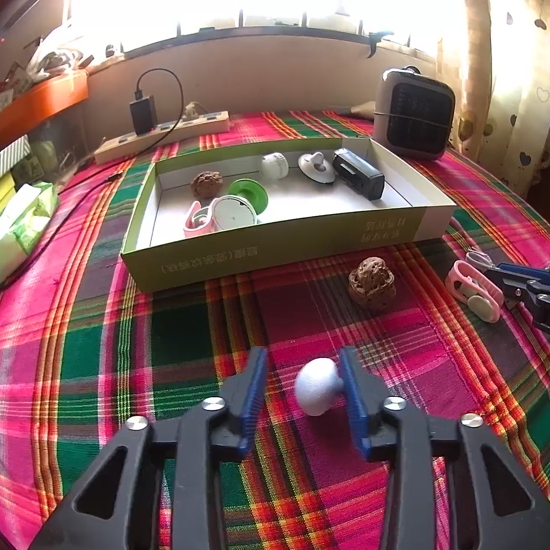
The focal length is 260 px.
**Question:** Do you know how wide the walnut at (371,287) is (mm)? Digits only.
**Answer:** 26

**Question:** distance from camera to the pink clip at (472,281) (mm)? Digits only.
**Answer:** 156

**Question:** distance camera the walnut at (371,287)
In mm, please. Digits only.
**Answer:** 134

